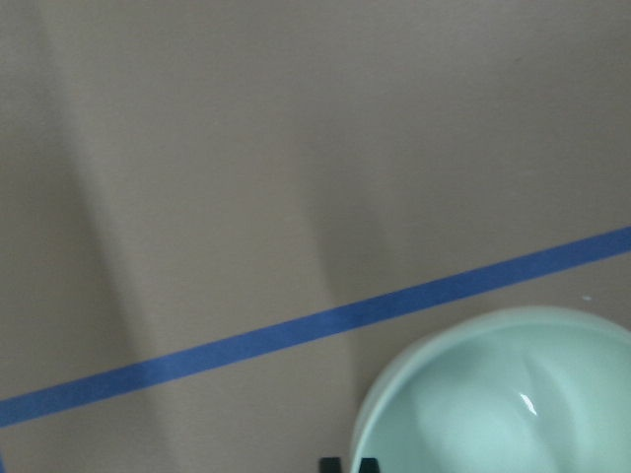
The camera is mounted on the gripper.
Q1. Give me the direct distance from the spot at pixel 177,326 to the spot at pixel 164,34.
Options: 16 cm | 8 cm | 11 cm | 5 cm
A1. 11 cm

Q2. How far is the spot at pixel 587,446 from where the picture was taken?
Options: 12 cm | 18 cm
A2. 18 cm

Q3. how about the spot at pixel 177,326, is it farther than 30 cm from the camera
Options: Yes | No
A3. No

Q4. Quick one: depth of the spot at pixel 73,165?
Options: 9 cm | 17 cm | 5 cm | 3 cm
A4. 17 cm

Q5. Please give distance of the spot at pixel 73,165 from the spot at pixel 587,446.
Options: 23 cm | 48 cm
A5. 23 cm

